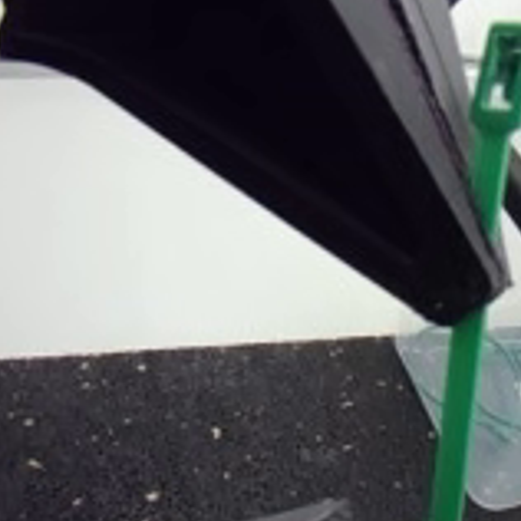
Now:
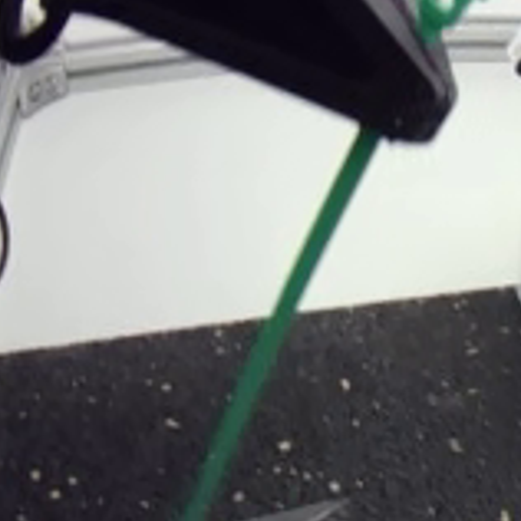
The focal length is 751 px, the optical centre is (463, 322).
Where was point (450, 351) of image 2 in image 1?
[324, 402]
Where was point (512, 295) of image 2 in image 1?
[389, 346]
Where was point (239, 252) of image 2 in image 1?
[106, 277]
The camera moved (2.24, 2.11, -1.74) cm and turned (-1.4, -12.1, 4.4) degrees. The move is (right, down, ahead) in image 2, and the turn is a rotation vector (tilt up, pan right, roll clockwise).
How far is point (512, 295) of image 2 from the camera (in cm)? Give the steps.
Same point in image 1: (389, 346)
Lens distortion: small
Corrected for the turn = (389, 346) rotated by (1.4, 12.1, -4.4) degrees = (549, 327)
Parallax in x = 549 - 512 = 37 px
Pixels from centre = 549 - 463 = 86 px
Depth = (focal length * move right - pixels from centre * move ahead) / parallax = (751 * 2.24 - 86 * (-1.74)) / 37 = (1682.24 - (-149.64)) / 37 = 1831.88 / 37 = 49.5 cm
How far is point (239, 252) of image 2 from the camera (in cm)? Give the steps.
Same point in image 1: (106, 277)
Lens distortion: too large to triangulate
Depth by eye ≈ 49.4 cm
